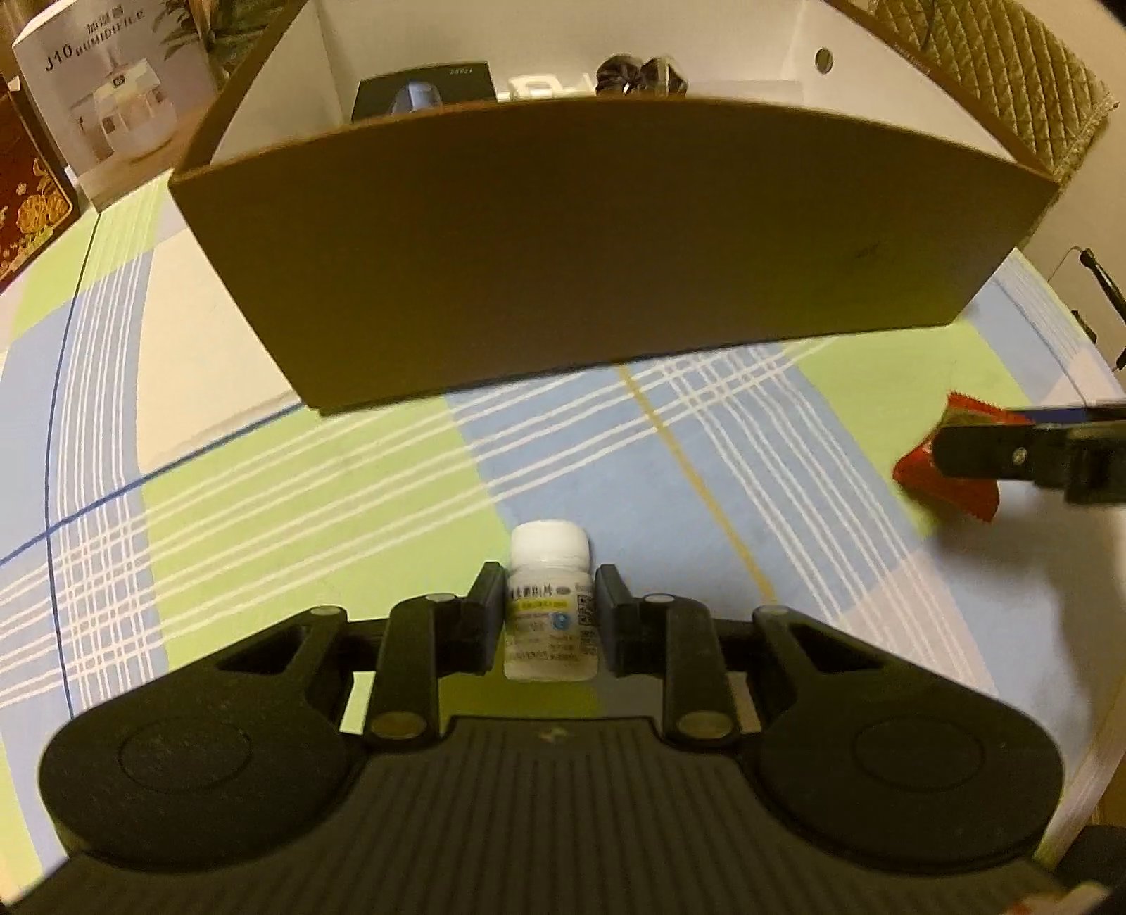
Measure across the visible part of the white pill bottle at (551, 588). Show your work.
Real size ≈ 4.7 cm
Edges: (551, 519), (551, 682)
Size in pixels = 682 - 519 = 163 px
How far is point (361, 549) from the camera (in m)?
0.178
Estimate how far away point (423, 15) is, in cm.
23.8
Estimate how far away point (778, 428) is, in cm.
20.3
